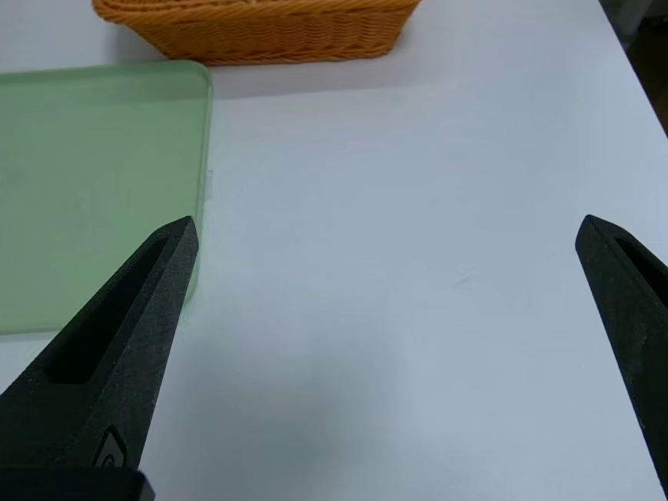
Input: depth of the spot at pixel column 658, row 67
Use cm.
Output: It's about 148.7 centimeters away.
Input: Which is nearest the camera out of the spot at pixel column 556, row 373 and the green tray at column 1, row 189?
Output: The closer one is the spot at pixel column 556, row 373.
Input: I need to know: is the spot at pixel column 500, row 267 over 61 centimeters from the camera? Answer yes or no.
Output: No.
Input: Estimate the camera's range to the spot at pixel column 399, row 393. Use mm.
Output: Approximately 329 millimeters.
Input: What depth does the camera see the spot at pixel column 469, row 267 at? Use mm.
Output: 372 millimeters from the camera.
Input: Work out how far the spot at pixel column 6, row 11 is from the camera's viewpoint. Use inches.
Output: Approximately 21.4 inches.
